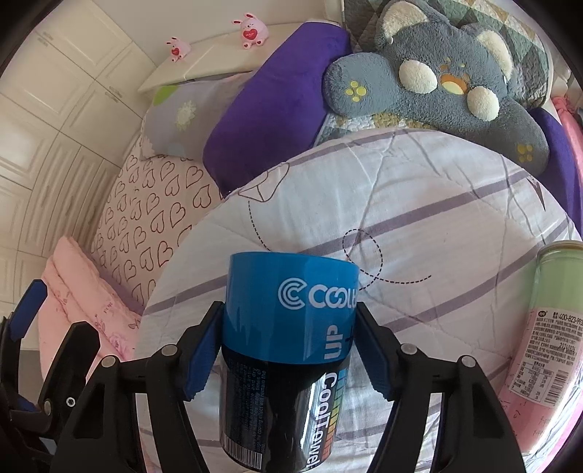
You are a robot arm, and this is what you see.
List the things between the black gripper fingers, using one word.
Can

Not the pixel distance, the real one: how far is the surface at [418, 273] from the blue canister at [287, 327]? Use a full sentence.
The segment joining the surface at [418, 273] and the blue canister at [287, 327] has a length of 9.2 centimetres.

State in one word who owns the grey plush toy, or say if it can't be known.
Unknown

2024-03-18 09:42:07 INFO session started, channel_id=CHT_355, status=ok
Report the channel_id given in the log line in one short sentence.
The channel_id is CHT_355.

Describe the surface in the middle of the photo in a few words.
White fabric with grey stripes

